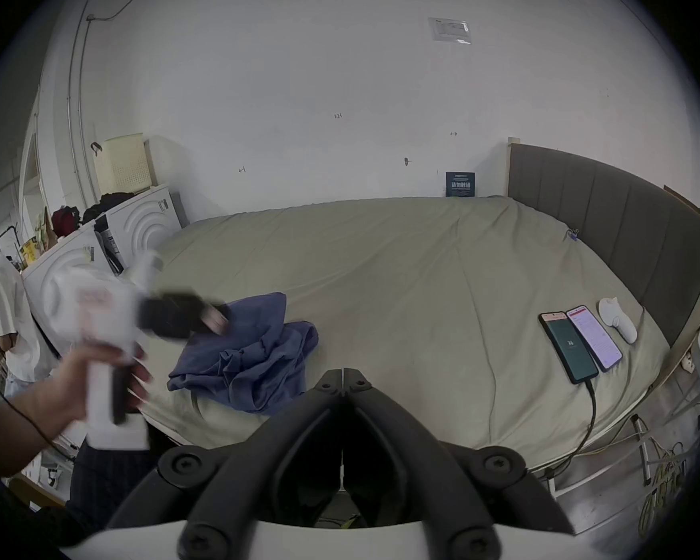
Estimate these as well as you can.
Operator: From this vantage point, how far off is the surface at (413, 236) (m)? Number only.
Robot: 0.671
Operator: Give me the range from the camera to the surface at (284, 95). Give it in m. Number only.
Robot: 0.937
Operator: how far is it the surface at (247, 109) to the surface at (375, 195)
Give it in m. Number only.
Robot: 0.935
